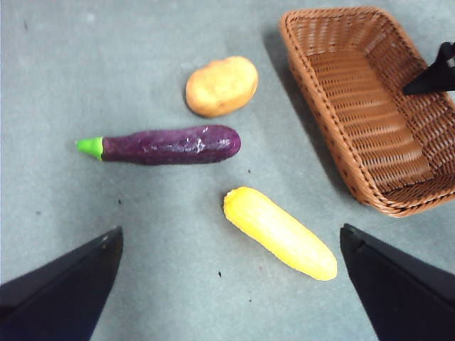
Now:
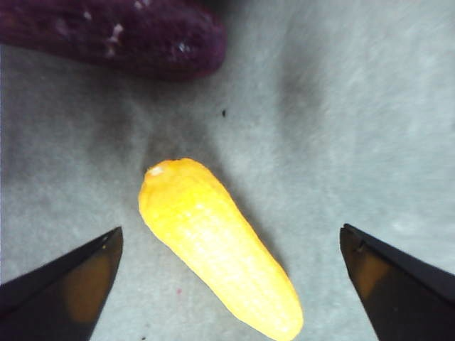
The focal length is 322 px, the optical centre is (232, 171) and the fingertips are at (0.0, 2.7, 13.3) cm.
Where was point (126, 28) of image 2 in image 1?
[202, 140]
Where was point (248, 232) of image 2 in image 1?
[290, 218]
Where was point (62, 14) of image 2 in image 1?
[179, 142]
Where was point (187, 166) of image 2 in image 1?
[243, 188]
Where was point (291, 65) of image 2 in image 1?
[272, 142]
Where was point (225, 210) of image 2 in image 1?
[273, 207]
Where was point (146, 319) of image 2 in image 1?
[248, 288]
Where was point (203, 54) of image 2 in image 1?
[233, 142]
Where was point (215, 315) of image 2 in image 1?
[287, 280]
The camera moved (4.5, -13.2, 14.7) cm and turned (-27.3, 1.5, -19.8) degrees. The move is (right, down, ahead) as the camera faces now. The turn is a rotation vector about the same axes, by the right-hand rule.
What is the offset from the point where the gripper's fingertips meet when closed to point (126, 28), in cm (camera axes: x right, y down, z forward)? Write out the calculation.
Match in image 1: (202, 140)
Lens distortion: small
Without the rotation = (202, 140) rotated by (27.3, -1.5, 19.8) degrees = (232, -46)
Disparity in x = 232 − 126 = 106 px
Pixels from centre = 232 − 232 = 0 px
Depth = (focal length × move right − pixels from centre × move ahead) ÷ disparity = (322 × 4.5 − 0 × 14.7) ÷ 106 = (1449 − 0) ÷ 106 = 1449 ÷ 106 = 13.7 cm
Right of the camera = (x − centre x) × depth ÷ focal length = (126 − 232) × 13.7 ÷ 322 = -4.5 cm
Down from the camera = (y − centre y) × depth ÷ focal length = (28 − 171) × 13.7 ÷ 322 = -6.1 cm
Offset = (right, down, depth) − fingertips = (-4.5, -6.1, 13.7) − (0.0, 2.7, 13.3) = (-4.5, -8.8, 0.4) cm
Would the fingertips close on that exact spot? no
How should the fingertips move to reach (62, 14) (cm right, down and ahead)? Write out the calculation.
Match in image 1: (179, 142)
Lens distortion: small
Without the rotation = (179, 142) rotated by (27.3, -1.5, 19.8) degrees = (205, -54)
Disparity in x = 205 − 62 = 143 px
Pixels from centre = 205 − 232 = -27 px
Depth = (focal length × move right − pixels from centre × move ahead) ÷ disparity = (322 × 4.5 − (-27) × 14.7) ÷ 143 = (1449 − (-396.9)) ÷ 143 = 1845.9 ÷ 143 = 12.9 cm
Right of the camera = (x − centre x) × depth ÷ focal length = (62 − 232) × 12.9 ÷ 322 = -6.8 cm
Down from the camera = (y − centre y) × depth ÷ focal length = (14 − 171) × 12.9 ÷ 322 = -6.3 cm
Offset = (right, down, depth) − fingertips = (-6.8, -6.3, 12.9) − (0.0, 2.7, 13.3) = (-6.8, -9.0, -0.4) cm
Would the fingertips close on that exact spot? no
